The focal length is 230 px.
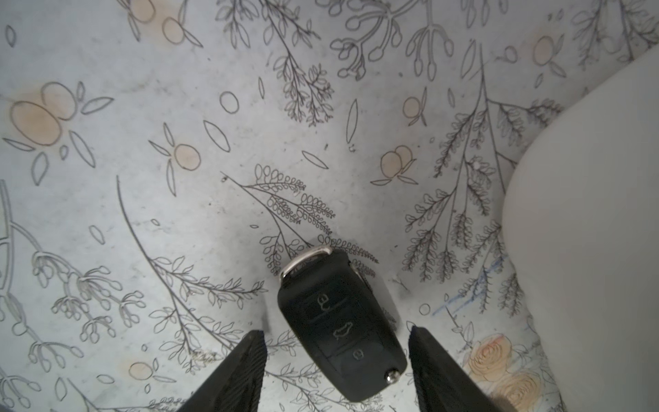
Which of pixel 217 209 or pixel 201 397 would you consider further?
pixel 217 209

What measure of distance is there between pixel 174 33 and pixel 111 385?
0.13 meters

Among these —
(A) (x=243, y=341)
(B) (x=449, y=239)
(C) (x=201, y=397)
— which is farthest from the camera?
(B) (x=449, y=239)

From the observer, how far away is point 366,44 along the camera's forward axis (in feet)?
0.26

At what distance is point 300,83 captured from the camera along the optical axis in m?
0.08

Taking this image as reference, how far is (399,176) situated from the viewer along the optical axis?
93 millimetres

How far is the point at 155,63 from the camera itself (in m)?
0.07

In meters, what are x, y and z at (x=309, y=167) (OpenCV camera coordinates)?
(-0.009, -0.014, 0.086)

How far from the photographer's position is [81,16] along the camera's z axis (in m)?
0.07

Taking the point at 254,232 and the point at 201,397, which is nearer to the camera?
the point at 201,397

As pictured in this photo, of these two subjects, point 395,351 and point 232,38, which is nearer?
point 232,38

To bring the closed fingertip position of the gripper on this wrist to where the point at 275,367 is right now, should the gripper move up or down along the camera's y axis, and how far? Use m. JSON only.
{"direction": "down", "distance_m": 0.020}

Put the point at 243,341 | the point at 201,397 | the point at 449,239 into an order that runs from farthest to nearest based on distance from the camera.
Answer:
1. the point at 449,239
2. the point at 243,341
3. the point at 201,397

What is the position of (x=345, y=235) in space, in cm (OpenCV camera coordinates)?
(0.5, 1.1, 9.6)

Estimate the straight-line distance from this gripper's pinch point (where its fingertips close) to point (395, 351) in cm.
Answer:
2.6

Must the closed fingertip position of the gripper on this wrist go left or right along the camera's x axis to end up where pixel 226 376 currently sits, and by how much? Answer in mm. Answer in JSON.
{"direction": "left", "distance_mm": 32}

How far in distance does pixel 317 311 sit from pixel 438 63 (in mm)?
94

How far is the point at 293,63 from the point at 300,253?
6.5 centimetres

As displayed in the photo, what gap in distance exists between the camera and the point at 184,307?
9.4 cm

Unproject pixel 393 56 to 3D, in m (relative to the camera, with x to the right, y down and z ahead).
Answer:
(0.021, -0.049, 0.080)

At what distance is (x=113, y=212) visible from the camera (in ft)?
0.27

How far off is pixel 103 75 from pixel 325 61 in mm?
68

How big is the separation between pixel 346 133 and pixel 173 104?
58 mm

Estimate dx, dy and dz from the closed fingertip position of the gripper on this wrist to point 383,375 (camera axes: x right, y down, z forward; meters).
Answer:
(0.021, 0.016, 0.002)

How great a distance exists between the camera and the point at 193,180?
0.08 metres

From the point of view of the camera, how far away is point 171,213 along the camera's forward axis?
0.08 metres

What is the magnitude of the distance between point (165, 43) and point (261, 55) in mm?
28
